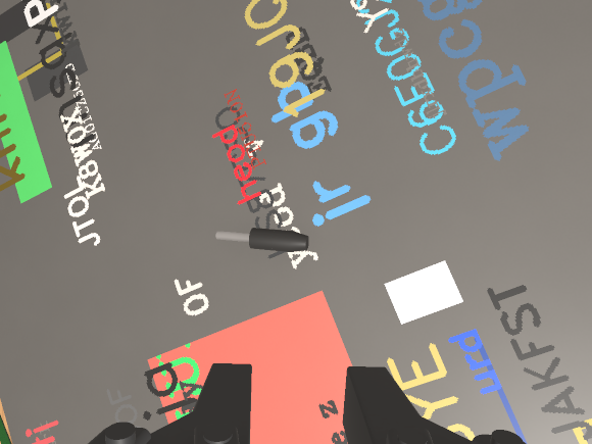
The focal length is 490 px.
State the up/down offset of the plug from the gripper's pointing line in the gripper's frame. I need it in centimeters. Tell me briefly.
Estimate: 0.5cm up.
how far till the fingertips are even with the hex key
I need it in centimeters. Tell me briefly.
Looks like 13.5cm.
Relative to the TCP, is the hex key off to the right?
no
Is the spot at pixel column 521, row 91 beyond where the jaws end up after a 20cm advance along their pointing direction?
no
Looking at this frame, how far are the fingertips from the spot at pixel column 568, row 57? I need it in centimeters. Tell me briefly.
Estimated at 18.4cm.
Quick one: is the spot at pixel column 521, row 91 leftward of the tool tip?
no
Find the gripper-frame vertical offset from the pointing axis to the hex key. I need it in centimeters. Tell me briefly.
10.7cm down.
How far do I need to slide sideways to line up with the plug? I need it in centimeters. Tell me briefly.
Maybe 0.4cm left.
